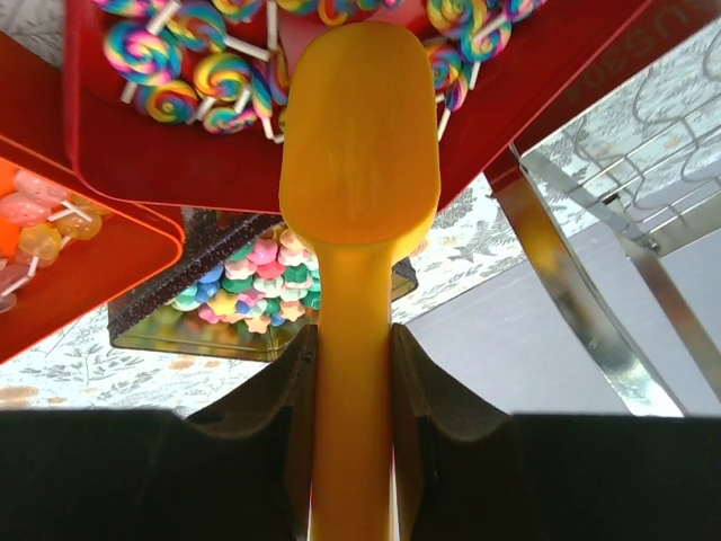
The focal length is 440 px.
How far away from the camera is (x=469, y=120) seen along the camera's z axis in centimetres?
24.2

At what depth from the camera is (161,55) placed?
0.574 ft

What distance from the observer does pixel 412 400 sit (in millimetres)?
84

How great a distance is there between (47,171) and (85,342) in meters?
0.295

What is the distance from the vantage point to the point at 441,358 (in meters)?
0.628

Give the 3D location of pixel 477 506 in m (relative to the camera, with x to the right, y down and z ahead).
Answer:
(0.013, 0.026, 0.049)

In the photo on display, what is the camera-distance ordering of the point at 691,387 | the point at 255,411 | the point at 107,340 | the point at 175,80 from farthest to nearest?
the point at 691,387 → the point at 107,340 → the point at 175,80 → the point at 255,411

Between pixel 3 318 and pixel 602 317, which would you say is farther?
pixel 3 318

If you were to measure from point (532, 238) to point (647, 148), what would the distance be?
0.770ft

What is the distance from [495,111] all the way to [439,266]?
0.263 m

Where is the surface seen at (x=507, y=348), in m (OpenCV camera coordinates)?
(0.191, 0.095, 0.575)

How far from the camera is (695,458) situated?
32 mm

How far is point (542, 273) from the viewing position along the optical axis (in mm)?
229

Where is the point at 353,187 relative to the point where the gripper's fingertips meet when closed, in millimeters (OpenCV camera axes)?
(-1, -44, -25)

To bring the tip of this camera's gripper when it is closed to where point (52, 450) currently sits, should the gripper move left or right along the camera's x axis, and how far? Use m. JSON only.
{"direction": "left", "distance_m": 0.022}

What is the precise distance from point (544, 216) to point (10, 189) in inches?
10.85

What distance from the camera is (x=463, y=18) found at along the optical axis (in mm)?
198

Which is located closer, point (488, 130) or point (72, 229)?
point (488, 130)

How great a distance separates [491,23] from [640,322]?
422 mm

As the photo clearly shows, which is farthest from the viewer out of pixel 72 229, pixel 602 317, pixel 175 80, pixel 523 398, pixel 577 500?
pixel 523 398

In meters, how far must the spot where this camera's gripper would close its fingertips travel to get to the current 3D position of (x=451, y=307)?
0.491

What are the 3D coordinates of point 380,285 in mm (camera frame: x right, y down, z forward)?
(5, 3, 125)

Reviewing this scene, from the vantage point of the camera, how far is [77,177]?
0.166 metres

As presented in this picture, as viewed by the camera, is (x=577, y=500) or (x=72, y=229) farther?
(x=72, y=229)

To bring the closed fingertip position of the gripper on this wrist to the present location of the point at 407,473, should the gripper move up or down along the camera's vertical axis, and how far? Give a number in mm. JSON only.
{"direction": "down", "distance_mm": 20}

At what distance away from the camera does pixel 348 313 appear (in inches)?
4.83

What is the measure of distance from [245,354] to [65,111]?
288 millimetres
